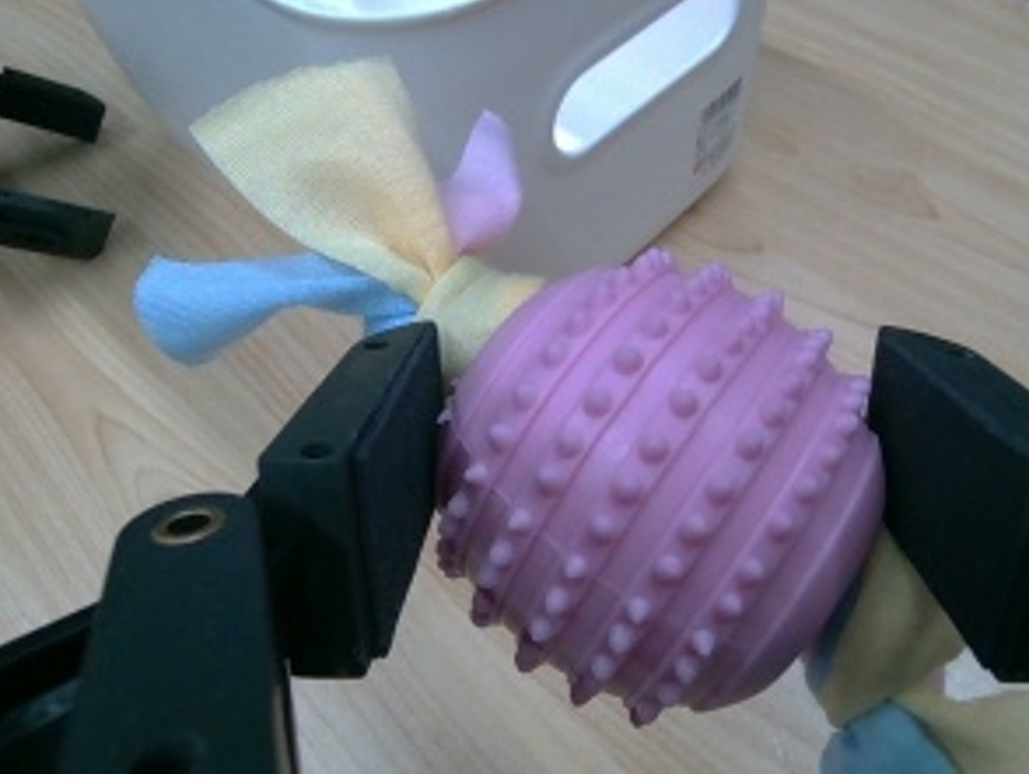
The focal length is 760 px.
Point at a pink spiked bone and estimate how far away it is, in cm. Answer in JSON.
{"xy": [663, 467], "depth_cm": 8.1}
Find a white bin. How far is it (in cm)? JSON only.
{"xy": [575, 29], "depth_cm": 19.2}
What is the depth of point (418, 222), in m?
0.108
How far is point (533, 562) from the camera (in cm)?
8.5
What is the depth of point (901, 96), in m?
0.362
